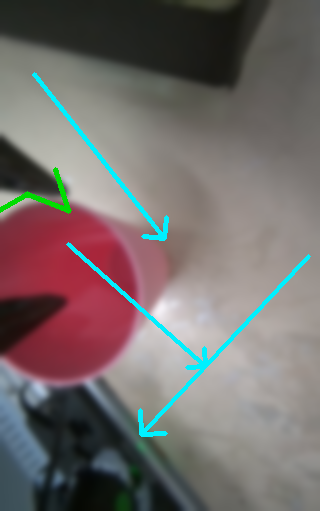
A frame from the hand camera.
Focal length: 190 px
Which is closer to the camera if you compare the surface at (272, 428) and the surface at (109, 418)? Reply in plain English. The surface at (272, 428) is nearer.
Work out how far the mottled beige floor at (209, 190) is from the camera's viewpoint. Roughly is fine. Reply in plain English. The camera is 164 mm from the mottled beige floor at (209, 190).
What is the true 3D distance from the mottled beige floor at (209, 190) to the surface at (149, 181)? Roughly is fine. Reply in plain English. approx 53 mm
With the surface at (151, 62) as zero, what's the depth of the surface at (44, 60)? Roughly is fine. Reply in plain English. The surface at (44, 60) sits 48 mm further back.
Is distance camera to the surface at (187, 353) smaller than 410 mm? Yep.
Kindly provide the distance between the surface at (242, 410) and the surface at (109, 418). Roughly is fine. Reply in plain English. 117 mm or so.
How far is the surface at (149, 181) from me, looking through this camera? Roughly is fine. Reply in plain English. Looks like 175 mm.
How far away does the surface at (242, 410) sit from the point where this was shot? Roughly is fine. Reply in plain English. Roughly 171 mm.
